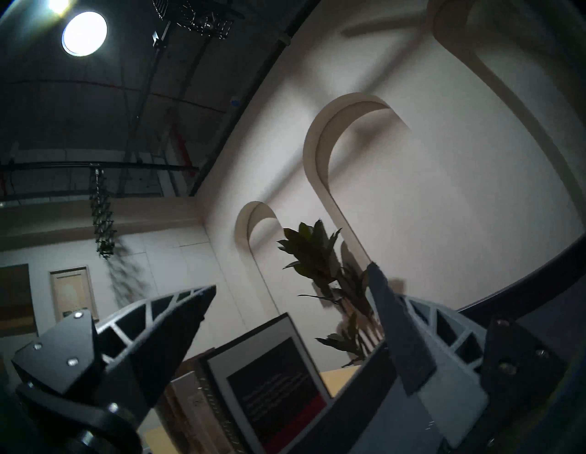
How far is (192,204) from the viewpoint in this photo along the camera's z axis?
3.03m

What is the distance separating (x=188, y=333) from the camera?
84 mm

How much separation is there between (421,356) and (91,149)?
4.88 metres

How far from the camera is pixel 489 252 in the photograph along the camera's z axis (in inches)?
46.19

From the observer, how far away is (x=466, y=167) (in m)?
1.10

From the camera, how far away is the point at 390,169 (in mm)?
1557

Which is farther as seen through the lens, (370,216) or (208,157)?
(208,157)

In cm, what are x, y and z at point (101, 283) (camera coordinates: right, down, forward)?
(-181.6, 53.3, 189.4)

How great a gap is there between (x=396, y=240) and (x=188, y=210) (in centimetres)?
257.3

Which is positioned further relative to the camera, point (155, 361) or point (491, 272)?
point (491, 272)

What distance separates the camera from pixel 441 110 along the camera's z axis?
1.14 meters

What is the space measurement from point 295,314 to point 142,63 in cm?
374.6

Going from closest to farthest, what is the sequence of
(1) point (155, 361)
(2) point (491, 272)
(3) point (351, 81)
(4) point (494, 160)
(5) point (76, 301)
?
(1) point (155, 361)
(4) point (494, 160)
(2) point (491, 272)
(3) point (351, 81)
(5) point (76, 301)

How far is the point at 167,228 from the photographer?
8.685ft

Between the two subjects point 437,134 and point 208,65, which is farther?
point 208,65

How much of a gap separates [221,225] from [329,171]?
5.030ft

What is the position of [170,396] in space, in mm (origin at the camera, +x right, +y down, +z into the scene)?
(-300, 423, 487)

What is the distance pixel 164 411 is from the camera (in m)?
0.52

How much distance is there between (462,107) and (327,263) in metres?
1.27

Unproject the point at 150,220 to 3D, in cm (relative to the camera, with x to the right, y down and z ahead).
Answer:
(-166.3, -9.8, 254.5)

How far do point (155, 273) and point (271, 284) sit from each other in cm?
127.4

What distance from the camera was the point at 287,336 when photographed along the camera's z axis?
1.183 ft

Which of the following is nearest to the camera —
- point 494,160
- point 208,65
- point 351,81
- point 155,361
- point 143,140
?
point 155,361
